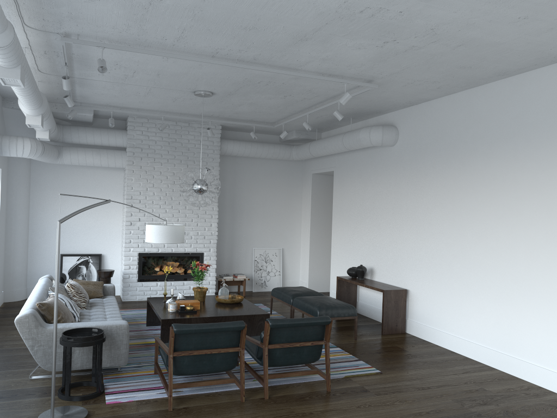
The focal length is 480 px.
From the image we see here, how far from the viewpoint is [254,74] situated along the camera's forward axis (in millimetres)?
5567

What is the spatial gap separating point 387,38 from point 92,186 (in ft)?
20.7

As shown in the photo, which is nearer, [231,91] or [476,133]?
[476,133]

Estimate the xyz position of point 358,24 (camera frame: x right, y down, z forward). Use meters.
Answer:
(0.66, -1.52, 3.98)

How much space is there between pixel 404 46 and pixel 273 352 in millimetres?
3065

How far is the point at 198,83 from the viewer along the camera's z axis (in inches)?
237

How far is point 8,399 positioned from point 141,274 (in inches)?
175

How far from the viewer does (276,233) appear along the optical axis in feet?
33.0

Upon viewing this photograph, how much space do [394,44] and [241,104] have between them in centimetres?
321

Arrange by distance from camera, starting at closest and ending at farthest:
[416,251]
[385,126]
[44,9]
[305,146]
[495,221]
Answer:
1. [44,9]
2. [495,221]
3. [416,251]
4. [385,126]
5. [305,146]

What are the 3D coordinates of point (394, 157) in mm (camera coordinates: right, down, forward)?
(1740, -774, 7262)

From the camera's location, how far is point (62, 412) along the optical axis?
3.78 meters

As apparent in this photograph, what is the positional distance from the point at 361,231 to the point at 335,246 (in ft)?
3.02

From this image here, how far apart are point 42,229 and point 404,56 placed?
676 cm

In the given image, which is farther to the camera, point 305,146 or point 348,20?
point 305,146

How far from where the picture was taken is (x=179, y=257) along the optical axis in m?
8.74

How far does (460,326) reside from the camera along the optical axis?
5880 millimetres

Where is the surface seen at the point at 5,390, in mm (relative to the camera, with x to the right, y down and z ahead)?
(-2410, 1603, 4262)

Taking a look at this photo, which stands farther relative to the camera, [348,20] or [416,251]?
[416,251]

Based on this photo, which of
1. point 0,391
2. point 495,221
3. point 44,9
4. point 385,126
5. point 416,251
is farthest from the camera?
point 385,126

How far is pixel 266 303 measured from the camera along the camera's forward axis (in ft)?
28.1

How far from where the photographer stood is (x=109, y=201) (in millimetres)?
4268

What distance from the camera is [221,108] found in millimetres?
7518
